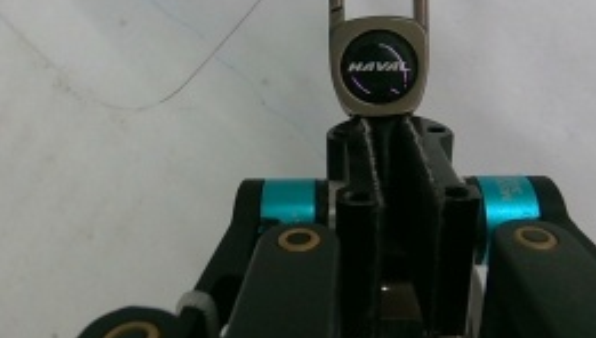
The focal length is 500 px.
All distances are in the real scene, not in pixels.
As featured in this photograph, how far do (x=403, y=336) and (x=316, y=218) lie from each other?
0.03 m

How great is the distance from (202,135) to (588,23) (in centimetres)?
11.1

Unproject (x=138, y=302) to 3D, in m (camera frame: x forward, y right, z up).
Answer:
(0.157, -0.048, -0.041)

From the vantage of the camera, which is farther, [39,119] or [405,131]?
[39,119]

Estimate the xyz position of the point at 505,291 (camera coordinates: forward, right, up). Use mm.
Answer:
(67, 28, -17)

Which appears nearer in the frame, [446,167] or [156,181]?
[446,167]

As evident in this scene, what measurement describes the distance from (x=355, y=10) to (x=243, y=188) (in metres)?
0.07

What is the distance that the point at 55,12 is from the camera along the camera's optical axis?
0.16m

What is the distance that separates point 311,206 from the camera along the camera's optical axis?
8.8 cm

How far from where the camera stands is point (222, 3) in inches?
5.71

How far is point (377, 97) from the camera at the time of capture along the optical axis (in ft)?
0.32

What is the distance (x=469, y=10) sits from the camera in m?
0.13

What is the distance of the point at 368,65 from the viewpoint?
3.75 inches

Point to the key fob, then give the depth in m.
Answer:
(375,39), 0.094 m

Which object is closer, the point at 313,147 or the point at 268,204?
the point at 268,204

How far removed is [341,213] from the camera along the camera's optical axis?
0.08 meters

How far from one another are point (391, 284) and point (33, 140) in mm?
126

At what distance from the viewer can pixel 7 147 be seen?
0.17 m
